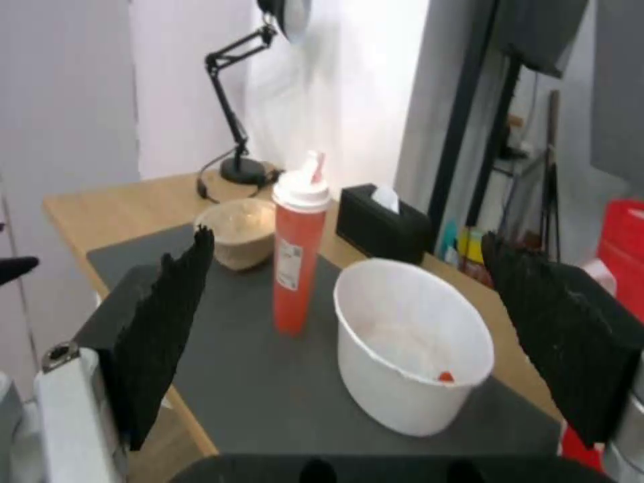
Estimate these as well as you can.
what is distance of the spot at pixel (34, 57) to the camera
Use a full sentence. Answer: The estimated depth of the spot at pixel (34, 57) from the camera is 38.1 in.
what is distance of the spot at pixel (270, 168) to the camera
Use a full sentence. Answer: The estimated depth of the spot at pixel (270, 168) from the camera is 47.1 in.
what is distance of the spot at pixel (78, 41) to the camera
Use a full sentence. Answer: The estimated depth of the spot at pixel (78, 41) from the camera is 40.7 in.
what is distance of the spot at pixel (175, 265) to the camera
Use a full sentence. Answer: The estimated depth of the spot at pixel (175, 265) from the camera is 3.8 in.
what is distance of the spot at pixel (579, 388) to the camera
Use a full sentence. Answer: The estimated depth of the spot at pixel (579, 388) from the camera is 3.2 in.
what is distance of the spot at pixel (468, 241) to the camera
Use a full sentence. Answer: The estimated depth of the spot at pixel (468, 241) from the camera is 41.0 in.
